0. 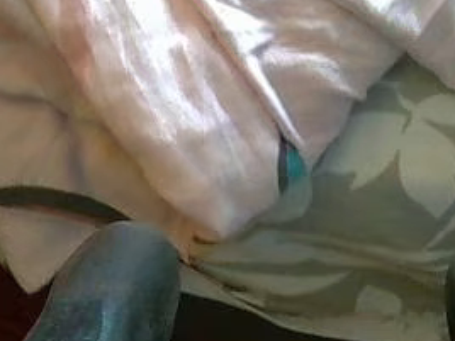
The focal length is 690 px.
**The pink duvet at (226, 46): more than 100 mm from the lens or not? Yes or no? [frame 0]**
Yes.

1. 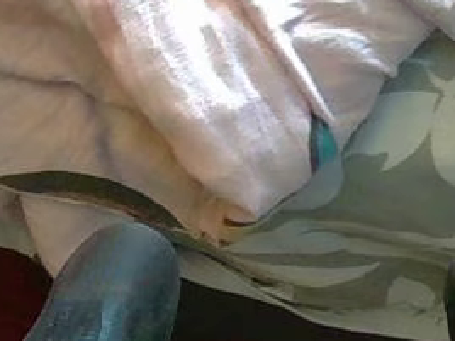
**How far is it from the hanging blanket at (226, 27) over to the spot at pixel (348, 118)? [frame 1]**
60 mm.

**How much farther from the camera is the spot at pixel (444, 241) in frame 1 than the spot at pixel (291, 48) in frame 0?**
85 mm.

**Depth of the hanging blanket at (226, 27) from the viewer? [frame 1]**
253 mm.

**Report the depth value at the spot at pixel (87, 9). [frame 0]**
254 mm.

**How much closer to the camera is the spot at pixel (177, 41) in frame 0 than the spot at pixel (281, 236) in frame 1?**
120 mm.

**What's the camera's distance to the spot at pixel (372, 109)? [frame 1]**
297 mm.

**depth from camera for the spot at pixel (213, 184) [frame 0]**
262 mm.

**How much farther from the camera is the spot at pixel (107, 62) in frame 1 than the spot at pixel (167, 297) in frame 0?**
176 mm.

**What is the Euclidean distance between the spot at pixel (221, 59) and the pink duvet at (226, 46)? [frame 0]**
5 mm.

